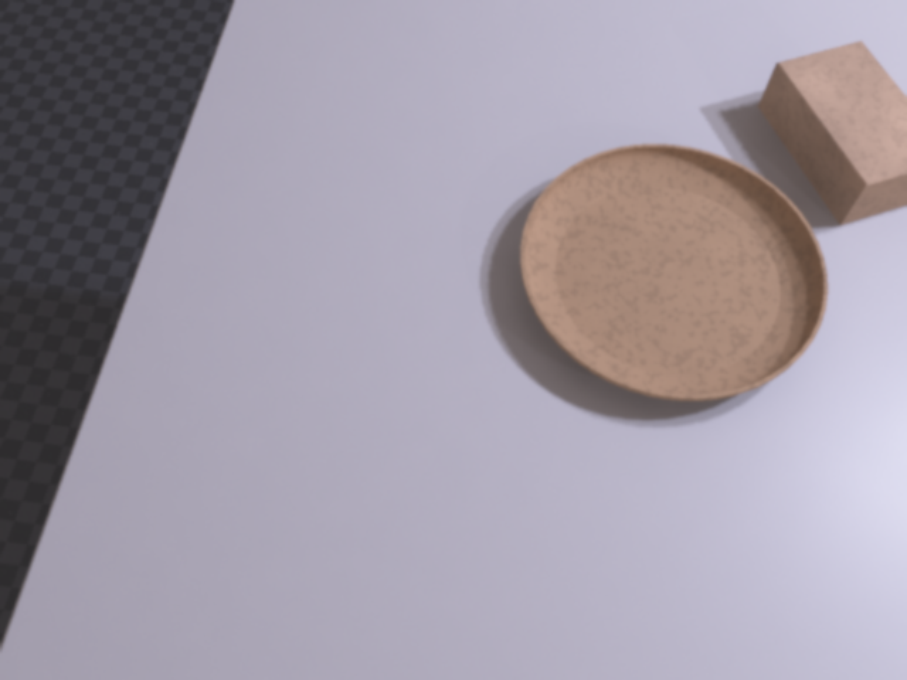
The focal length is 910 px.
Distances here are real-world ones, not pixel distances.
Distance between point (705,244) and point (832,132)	9.5 centimetres
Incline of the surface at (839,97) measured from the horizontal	0°
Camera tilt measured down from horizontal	61°
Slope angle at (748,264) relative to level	0°
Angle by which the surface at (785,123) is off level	90°
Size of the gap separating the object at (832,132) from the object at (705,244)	3.0 centimetres
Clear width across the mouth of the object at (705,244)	16.0 centimetres
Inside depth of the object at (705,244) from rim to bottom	1.5 centimetres
